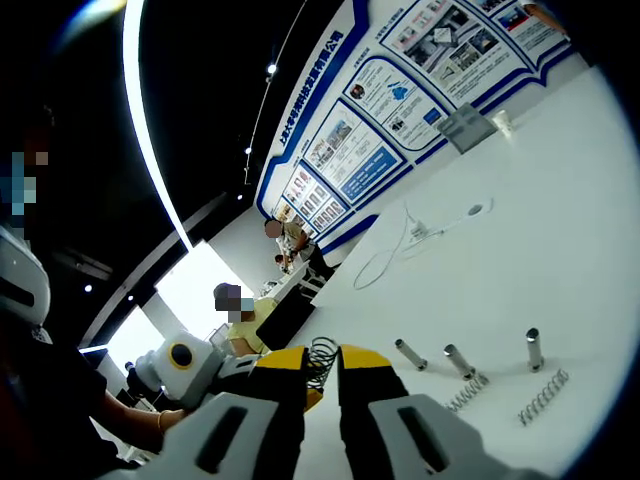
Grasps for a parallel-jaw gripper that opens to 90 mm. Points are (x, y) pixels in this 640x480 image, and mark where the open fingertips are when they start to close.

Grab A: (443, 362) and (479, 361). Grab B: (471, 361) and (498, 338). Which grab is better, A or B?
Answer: A

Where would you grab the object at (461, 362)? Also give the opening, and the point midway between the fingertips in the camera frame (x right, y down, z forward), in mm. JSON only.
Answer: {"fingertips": [[446, 373], [474, 352]], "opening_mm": 34, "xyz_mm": [131, 112, 148]}

